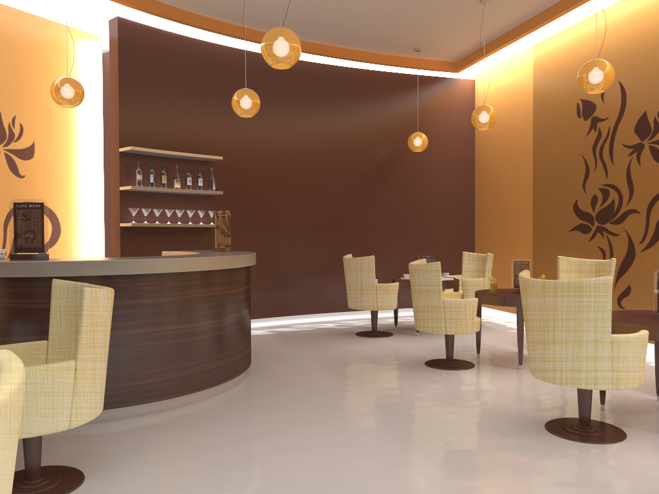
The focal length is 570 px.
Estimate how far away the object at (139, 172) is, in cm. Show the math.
Edge pixels: (139, 162), (139, 186)
Physical size: about 28.0 cm
Apparent size = 186 - 162 = 24 px
Depth = focal length * physical size / apparent size = 570 * 28.0 / 24 = 665.0 cm
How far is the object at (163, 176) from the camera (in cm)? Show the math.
Edge pixels: (163, 164), (163, 188)
Physical size: about 28.8 cm
Apparent size = 188 - 164 = 24 px
Depth = focal length * physical size / apparent size = 570 * 28.8 / 24 = 684.0 cm
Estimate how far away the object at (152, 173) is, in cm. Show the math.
Edge pixels: (151, 163), (151, 187)
Physical size: about 28.5 cm
Apparent size = 187 - 163 = 24 px
Depth = focal length * physical size / apparent size = 570 * 28.5 / 24 = 676.9 cm
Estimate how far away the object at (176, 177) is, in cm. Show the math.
Edge pixels: (176, 165), (176, 189)
Physical size: about 29.6 cm
Apparent size = 189 - 165 = 24 px
Depth = focal length * physical size / apparent size = 570 * 29.6 / 24 = 703.0 cm
